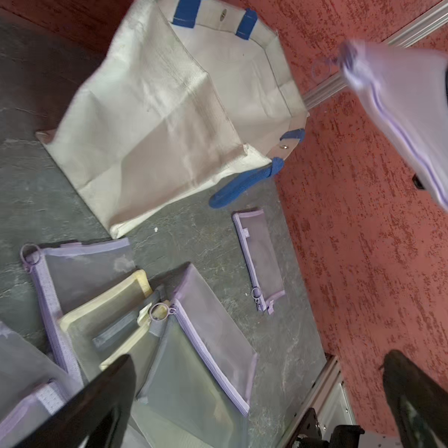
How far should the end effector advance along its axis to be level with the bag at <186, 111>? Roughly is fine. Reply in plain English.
Along the tool axis, the bag at <186, 111> sits beyond the tool tip by 21 centimeters.
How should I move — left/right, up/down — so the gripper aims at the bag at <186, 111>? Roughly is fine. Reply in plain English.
You point straight at the bag at <186, 111> after moving 7 centimeters left and 7 centimeters up.
